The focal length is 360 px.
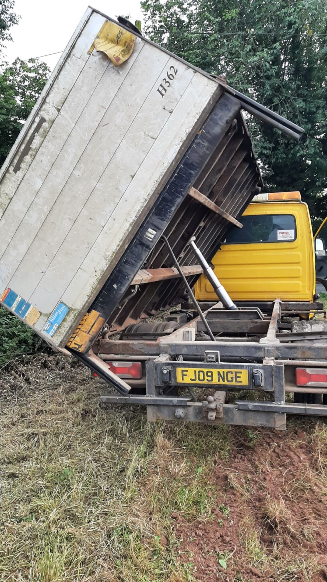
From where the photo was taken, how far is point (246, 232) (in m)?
5.39

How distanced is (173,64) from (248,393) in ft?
10.9

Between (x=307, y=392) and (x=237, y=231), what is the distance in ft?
10.6

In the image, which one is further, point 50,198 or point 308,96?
point 308,96

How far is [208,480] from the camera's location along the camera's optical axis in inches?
108

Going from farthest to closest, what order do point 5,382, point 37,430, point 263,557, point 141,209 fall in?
point 5,382
point 37,430
point 141,209
point 263,557

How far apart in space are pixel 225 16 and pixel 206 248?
8.73 metres

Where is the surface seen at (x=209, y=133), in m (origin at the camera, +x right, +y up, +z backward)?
(0.36, 1.23, -2.80)

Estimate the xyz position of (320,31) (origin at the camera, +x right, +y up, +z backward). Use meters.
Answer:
(4.34, 7.16, -9.89)

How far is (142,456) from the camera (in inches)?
119

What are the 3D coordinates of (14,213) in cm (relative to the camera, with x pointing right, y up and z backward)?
(-120, 62, -288)

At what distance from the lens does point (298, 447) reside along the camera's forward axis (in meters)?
3.11

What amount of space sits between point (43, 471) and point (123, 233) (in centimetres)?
202

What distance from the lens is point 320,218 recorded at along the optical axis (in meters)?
14.3

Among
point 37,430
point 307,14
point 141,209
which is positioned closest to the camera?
point 141,209

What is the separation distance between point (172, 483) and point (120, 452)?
0.59 metres

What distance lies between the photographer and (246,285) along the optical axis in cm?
529

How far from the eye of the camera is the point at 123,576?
202 cm

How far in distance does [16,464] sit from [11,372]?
7.06 feet

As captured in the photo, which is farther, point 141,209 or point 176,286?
point 176,286

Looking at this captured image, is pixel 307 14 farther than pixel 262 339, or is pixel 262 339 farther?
pixel 307 14

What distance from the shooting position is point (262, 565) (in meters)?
2.07

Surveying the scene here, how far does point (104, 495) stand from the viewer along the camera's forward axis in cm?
262
